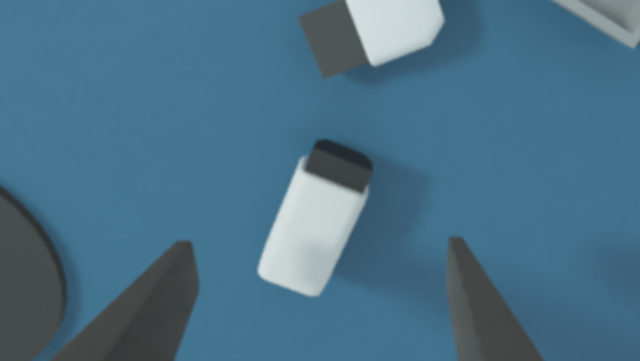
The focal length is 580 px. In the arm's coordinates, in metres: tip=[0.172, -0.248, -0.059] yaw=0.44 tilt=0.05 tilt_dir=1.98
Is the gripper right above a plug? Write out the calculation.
Plug: pixel (317, 217)
Spot straight below the gripper: (326, 226)
Offset right in the image ≈ -0.003 m
Offset up in the image ≈ 0.004 m
Image right, in the arm's axes = (cos(yaw), sin(yaw)) = (cos(0.44), sin(0.44)) = (0.905, 0.426)
Image up, in the arm's axes = (-sin(yaw), cos(yaw)) = (-0.426, 0.905)
Move = offset right × image right + offset up × image up = -0.003 × (0.905, 0.426) + 0.004 × (-0.426, 0.905) = (-0.004, 0.002) m
New position = tip + move = (0.172, -0.248) + (-0.004, 0.002) = (0.168, -0.246) m
Length of the move = √((-0.004)² + 0.002²) = 0.004 m
Lined up (within 0.02 m)? 0.004 < 0.02, so yes
